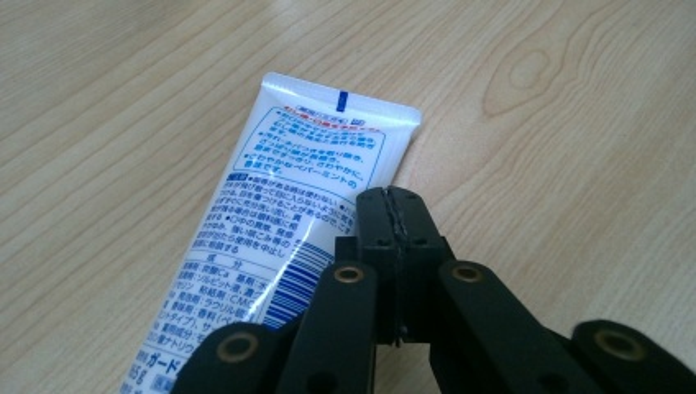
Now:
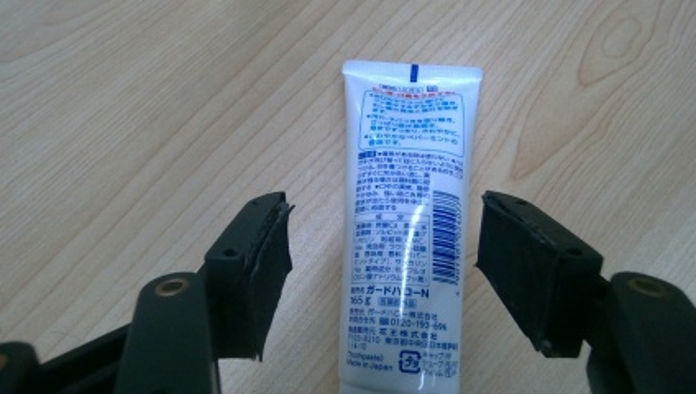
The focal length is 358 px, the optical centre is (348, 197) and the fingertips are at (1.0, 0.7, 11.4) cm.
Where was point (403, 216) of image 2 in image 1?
[242, 265]
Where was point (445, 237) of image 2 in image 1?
[287, 305]
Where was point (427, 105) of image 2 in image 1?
[340, 138]
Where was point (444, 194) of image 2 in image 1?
[311, 248]
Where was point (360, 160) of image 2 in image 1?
[227, 181]
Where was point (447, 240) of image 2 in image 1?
[287, 310]
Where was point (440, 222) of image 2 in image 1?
[289, 283]
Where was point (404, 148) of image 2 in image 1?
[283, 178]
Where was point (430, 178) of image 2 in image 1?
[301, 222]
